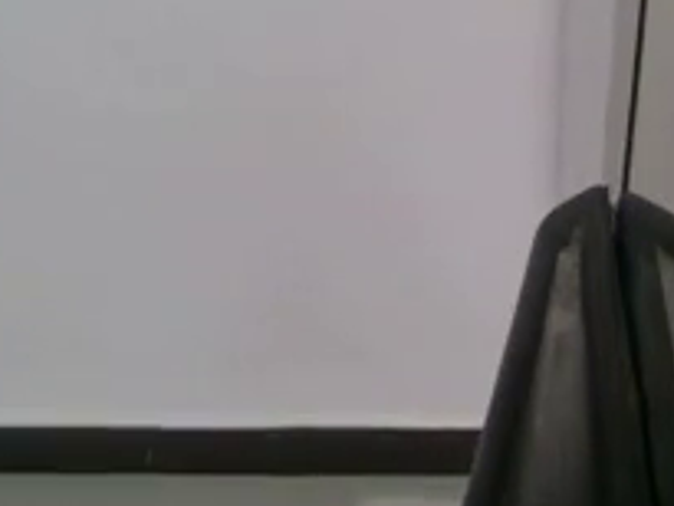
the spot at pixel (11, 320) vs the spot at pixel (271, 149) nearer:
The spot at pixel (271, 149)
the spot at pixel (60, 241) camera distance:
73 centimeters
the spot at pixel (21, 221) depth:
72 centimeters
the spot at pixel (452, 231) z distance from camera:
69 centimeters
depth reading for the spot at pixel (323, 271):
72 centimeters
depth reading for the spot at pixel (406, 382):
79 centimeters
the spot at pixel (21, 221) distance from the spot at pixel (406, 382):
28 centimeters
